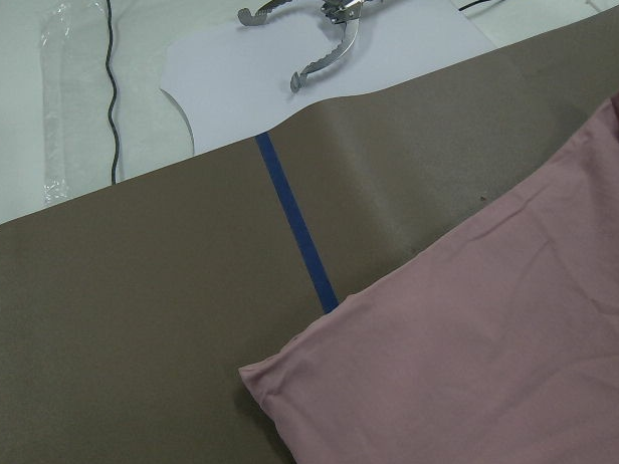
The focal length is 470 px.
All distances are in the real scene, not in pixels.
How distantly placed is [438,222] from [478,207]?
0.095ft

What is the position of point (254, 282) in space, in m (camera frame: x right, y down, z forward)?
(-0.035, 0.033, 0.302)

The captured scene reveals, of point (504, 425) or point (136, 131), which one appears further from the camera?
point (136, 131)

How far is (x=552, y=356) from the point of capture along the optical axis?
10.37 inches

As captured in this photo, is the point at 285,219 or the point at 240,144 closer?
the point at 285,219

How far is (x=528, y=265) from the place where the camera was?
0.289 m

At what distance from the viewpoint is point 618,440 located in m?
0.240

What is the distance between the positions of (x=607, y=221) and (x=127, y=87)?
1.633 ft

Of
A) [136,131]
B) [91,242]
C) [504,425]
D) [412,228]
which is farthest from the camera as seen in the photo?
[136,131]

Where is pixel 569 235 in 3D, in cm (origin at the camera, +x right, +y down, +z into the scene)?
(16.4, 0.2, 29.6)

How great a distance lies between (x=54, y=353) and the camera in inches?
11.58

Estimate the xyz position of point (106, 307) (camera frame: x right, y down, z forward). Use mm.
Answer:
(-133, 50, 305)

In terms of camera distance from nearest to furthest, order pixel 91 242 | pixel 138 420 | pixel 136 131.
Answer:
pixel 138 420 → pixel 91 242 → pixel 136 131

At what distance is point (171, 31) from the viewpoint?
0.579 metres

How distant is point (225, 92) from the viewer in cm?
52.1

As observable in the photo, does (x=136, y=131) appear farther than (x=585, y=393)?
Yes

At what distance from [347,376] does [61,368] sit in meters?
0.177

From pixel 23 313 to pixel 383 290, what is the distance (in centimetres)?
23.8

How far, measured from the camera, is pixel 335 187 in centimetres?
32.9

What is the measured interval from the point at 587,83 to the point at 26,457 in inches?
17.70

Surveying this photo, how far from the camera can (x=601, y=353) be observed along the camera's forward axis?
0.856ft

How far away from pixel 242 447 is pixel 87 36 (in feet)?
1.818

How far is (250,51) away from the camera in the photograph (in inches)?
21.52
